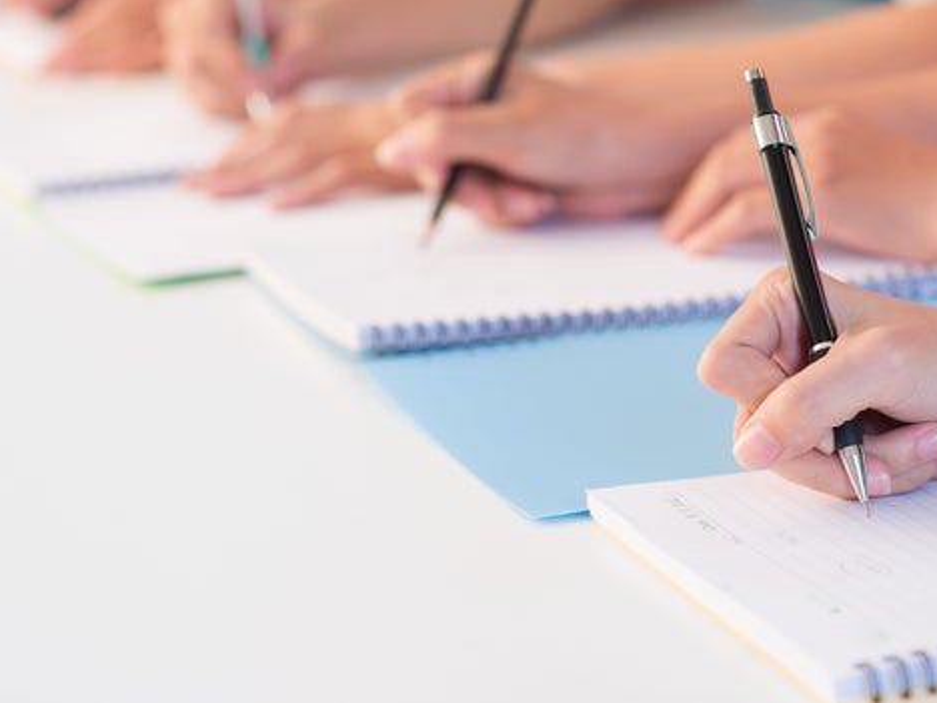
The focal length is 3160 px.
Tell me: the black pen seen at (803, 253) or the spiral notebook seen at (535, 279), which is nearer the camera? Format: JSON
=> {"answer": "black pen"}
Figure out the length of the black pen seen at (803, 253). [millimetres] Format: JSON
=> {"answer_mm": 124}
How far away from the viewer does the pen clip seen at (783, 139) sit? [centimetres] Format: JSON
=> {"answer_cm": 89.0}
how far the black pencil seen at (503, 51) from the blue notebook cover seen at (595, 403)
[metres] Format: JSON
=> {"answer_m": 0.256}
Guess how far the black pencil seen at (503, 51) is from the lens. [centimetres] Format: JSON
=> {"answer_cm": 117.9}
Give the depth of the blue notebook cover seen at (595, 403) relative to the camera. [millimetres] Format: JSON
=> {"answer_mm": 955}
